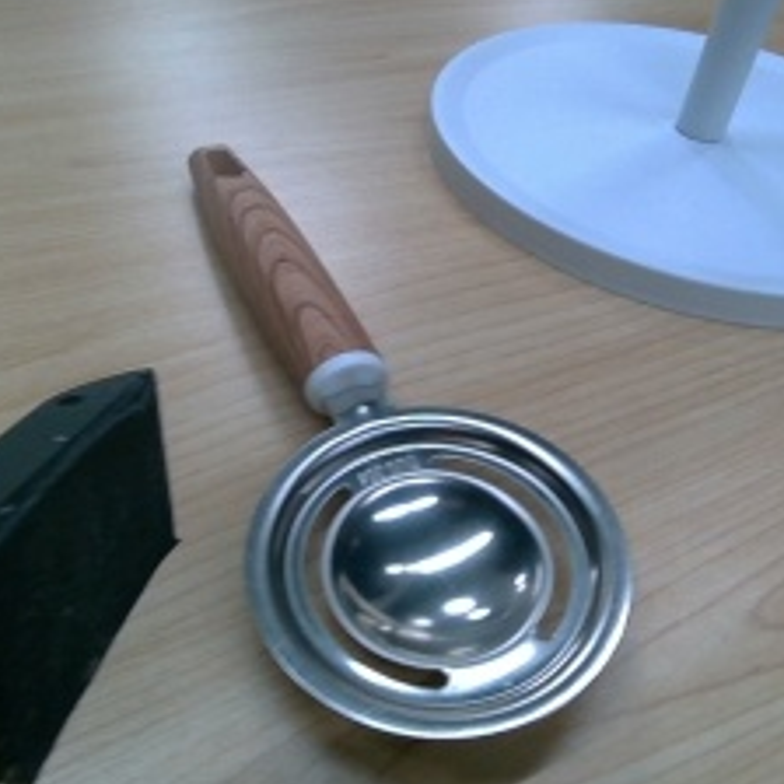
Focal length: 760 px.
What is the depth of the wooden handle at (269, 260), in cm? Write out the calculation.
True size ≈ 2.1 cm
Edges: (235, 283), (302, 239)
Size in the image = √((302 − 235)² + (283 − 239)²) = 80 px
Depth = focal length × true size / size in the image = 760 × 2.1 / 80 = 19.9 cm
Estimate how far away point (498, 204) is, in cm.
24.2
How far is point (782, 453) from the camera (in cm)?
19.1
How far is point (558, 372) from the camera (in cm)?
20.3
